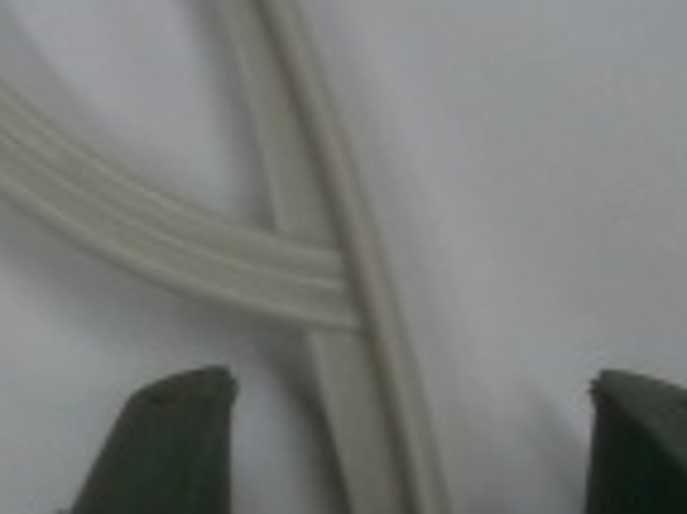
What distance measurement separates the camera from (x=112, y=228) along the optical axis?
0.111 meters

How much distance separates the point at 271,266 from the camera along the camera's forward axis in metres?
0.111

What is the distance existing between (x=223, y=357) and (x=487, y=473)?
0.031 meters

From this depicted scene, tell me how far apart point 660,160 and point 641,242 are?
1.1 cm

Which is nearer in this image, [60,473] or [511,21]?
[60,473]

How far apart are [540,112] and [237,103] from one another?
0.035 meters

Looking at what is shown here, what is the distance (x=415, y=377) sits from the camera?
107 millimetres

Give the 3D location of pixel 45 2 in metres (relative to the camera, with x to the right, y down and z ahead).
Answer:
(-0.035, -0.030, 0.127)

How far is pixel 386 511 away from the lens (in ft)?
0.341

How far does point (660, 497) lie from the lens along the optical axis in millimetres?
78

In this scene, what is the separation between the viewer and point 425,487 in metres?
0.103

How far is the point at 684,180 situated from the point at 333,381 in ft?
0.158

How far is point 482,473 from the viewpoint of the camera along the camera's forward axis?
0.360 feet

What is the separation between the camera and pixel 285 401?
11.1 centimetres

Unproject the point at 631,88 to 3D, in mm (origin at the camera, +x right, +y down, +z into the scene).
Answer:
(34, -19, 127)

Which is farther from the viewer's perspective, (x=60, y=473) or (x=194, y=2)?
(x=194, y=2)

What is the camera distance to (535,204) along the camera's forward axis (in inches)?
4.76

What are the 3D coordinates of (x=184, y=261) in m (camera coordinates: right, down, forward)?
(-0.017, 0.001, 0.110)

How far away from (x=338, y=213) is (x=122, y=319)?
26mm

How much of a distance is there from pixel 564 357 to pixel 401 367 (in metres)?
0.020
